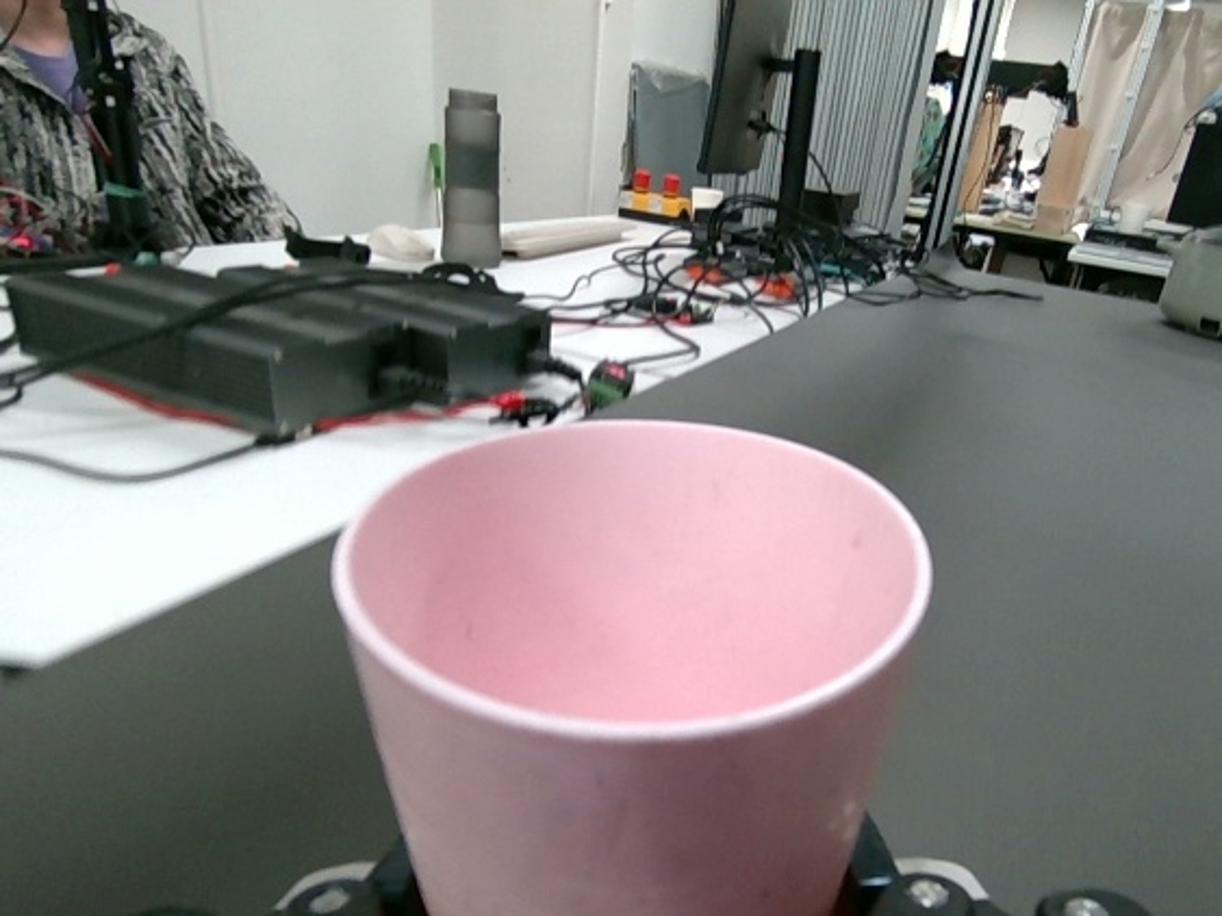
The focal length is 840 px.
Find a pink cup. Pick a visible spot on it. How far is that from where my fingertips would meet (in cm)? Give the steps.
Where the fingertips would meet: at (649, 848), depth: about 16.4 cm
Pink cup: at (630, 634), depth: about 14.5 cm
Ahead = object depth - fingertip depth = 14.5 - 16.4 = -1.9 cm
Right of the fingertips: about -0.2 cm
Down from the fingertips: about -4.4 cm
Distance = sqrt(ahead^2 + right^2 + down^2) = sqrt((-1.9)^2 + (-0.2)^2 + (-4.4)^2) = 4.8 cm
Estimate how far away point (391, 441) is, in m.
0.537
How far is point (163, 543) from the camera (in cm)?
39.0
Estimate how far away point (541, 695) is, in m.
0.145
